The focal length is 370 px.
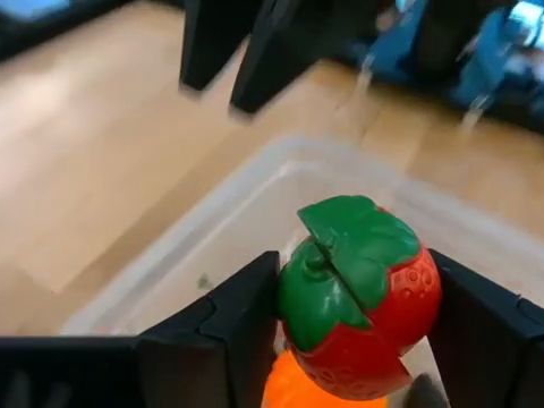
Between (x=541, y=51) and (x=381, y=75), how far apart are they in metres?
0.22

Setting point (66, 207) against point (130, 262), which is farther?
point (66, 207)

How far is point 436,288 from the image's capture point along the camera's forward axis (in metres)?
0.08

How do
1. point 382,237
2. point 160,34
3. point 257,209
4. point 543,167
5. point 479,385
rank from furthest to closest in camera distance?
point 160,34 > point 543,167 > point 257,209 > point 382,237 > point 479,385

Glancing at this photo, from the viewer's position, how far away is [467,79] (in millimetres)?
323

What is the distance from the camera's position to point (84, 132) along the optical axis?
0.32 meters

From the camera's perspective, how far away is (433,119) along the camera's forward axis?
13.23 inches

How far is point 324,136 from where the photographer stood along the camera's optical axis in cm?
31.9

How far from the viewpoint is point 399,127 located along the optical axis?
0.33 meters

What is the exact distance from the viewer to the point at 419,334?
0.259 feet

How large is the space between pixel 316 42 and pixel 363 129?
195 millimetres

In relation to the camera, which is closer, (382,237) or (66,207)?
(382,237)

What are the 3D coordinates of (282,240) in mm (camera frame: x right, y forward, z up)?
(8, 249, -25)

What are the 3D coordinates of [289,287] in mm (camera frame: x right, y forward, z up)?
(4, 87, -20)

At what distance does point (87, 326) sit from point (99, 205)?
9.0 cm

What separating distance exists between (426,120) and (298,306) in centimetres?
30.6

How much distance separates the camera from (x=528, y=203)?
0.27m

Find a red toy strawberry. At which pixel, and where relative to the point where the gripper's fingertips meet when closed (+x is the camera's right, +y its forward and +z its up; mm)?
(359, 297), offset (-2, -31, 0)
